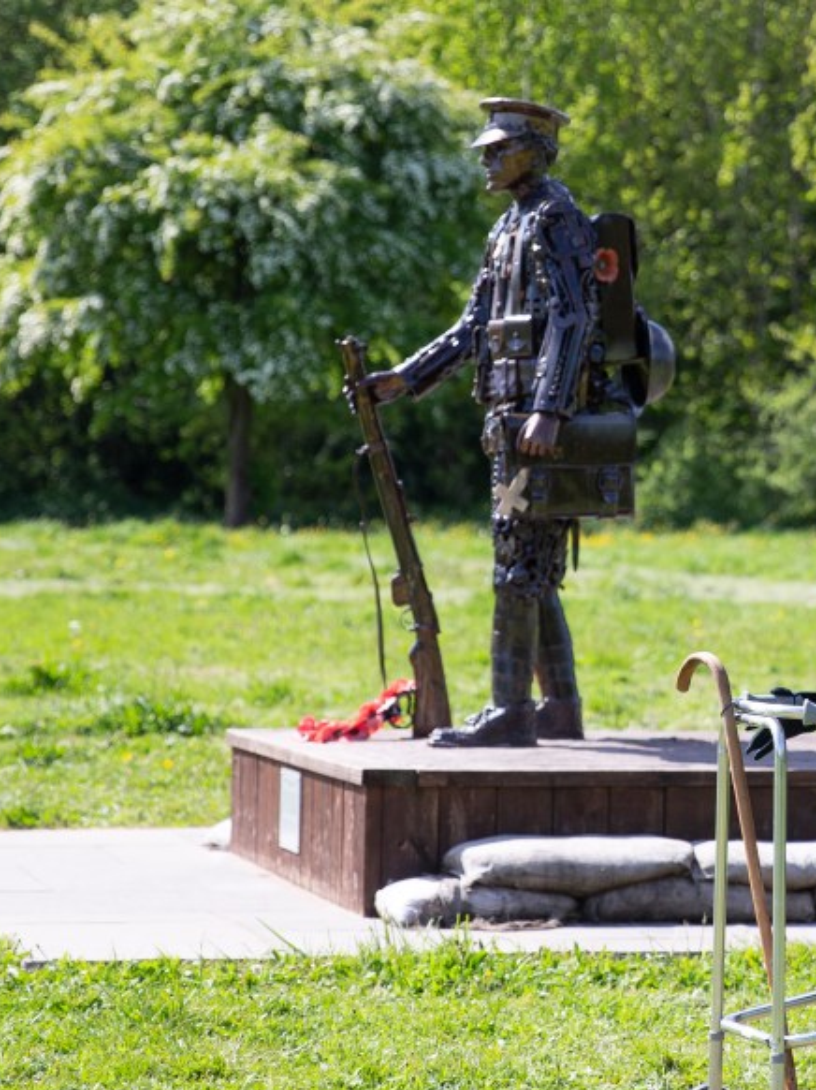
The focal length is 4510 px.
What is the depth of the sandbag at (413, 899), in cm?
1523.4
